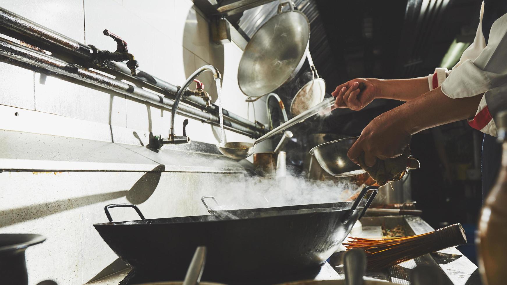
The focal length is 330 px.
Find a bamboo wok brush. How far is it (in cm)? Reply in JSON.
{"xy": [407, 246], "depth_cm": 62.7}
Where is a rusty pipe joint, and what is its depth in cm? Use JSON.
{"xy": [115, 54], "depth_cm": 78.2}
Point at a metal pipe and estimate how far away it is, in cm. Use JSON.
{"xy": [174, 89], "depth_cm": 111.0}
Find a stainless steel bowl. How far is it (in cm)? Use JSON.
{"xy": [336, 158], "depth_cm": 75.8}
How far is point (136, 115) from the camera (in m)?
0.97
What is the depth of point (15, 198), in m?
0.55
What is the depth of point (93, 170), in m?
0.69
